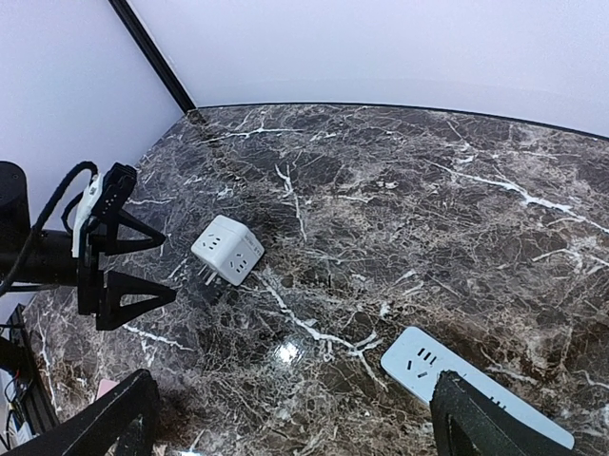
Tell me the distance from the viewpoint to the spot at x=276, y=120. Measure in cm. 60.1 centimeters.
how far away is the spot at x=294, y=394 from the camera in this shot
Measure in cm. 27.7 centimeters.
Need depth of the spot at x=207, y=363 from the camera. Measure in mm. 331 millimeters.
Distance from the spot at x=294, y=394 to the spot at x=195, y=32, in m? 0.725 meters.
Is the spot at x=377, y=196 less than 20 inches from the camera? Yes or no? Yes.
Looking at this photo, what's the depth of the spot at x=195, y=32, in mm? 622 millimeters.
